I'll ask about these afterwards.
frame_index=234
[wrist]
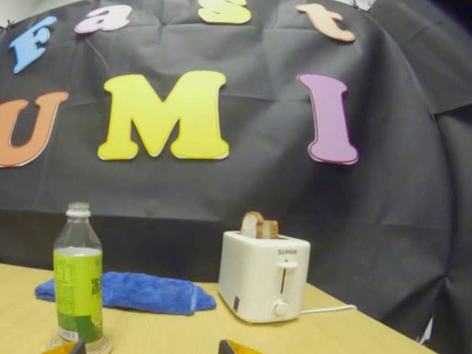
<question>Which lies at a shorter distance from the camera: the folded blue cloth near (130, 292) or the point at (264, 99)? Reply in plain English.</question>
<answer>Of the folded blue cloth near (130, 292) and the point at (264, 99), the one in front from the camera's view is the folded blue cloth near (130, 292).</answer>
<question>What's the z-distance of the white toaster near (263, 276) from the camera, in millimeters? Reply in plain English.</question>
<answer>Relative to the camera, the white toaster near (263, 276) sits at a depth of 405 millimeters.</answer>
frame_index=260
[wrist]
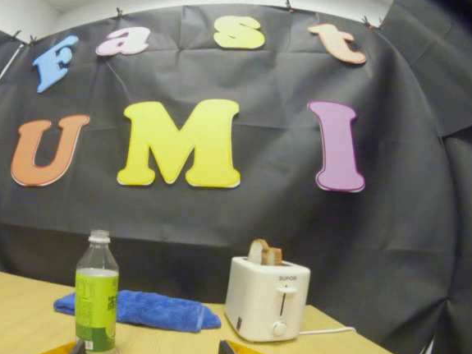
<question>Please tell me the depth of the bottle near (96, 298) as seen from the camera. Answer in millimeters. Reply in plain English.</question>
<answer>The bottle near (96, 298) sits 270 millimeters from the camera.</answer>
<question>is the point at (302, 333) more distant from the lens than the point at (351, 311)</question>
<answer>No</answer>
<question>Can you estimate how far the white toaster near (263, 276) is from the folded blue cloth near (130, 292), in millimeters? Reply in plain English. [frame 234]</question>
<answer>The vector from the folded blue cloth near (130, 292) to the white toaster near (263, 276) has a length of 250 millimeters.</answer>
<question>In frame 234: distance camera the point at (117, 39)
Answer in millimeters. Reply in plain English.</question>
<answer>The range from the camera to the point at (117, 39) is 797 millimeters.</answer>
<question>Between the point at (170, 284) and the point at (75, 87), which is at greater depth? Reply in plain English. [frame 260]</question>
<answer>Seen from the camera, of the point at (170, 284) and the point at (75, 87) the further one is the point at (75, 87).</answer>
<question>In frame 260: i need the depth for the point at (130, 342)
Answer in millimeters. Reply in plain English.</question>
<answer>Looking through the camera, the point at (130, 342) is about 336 millimeters away.</answer>
